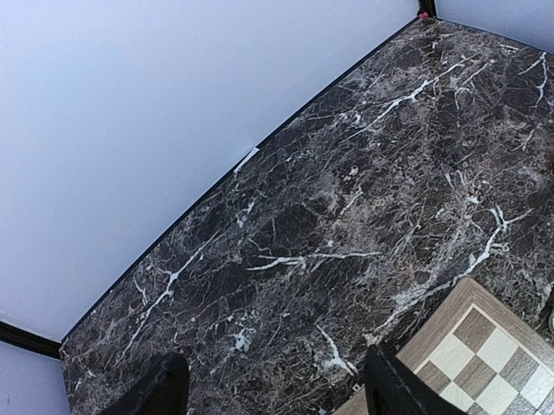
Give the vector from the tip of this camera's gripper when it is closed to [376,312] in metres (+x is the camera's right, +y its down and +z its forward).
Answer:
(0.109, 0.055, 0.192)

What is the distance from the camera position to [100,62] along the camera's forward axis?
32.3cm

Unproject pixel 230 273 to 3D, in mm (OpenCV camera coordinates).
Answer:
(-53, 88, 393)

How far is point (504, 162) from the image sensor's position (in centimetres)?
29.2

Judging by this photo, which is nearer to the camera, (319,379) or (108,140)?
(319,379)

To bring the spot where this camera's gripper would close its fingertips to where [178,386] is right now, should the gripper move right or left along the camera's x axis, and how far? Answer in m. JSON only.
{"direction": "left", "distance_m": 0.030}

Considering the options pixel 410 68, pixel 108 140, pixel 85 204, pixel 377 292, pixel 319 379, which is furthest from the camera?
pixel 410 68

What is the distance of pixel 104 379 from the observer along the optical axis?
388 mm

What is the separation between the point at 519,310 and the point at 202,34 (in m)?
0.526

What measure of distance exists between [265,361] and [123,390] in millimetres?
253

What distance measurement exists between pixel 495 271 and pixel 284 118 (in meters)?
0.423

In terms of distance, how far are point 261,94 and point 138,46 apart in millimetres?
223

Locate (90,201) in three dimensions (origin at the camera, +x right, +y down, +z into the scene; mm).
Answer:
(-287, -11, 416)

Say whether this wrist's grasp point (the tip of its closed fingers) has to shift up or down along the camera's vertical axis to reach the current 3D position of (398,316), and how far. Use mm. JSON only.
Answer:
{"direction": "down", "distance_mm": 57}

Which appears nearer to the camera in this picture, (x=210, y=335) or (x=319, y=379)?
(x=319, y=379)

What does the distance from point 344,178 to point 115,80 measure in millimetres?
346

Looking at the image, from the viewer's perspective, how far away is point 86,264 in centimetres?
46.2

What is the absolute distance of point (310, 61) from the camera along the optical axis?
0.495m

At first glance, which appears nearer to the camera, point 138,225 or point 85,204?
point 85,204

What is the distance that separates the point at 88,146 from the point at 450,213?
48.9 cm

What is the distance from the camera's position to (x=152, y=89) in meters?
0.385

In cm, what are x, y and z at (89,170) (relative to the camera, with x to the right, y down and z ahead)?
(-27.4, -5.7, 39.2)

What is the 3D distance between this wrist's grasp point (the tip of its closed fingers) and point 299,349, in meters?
0.231

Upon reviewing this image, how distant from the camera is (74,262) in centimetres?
44.7

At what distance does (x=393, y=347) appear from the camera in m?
0.256

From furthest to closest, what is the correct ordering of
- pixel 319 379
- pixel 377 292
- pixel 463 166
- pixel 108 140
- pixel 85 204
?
pixel 85 204 → pixel 108 140 → pixel 463 166 → pixel 377 292 → pixel 319 379

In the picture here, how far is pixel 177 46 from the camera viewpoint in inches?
14.54
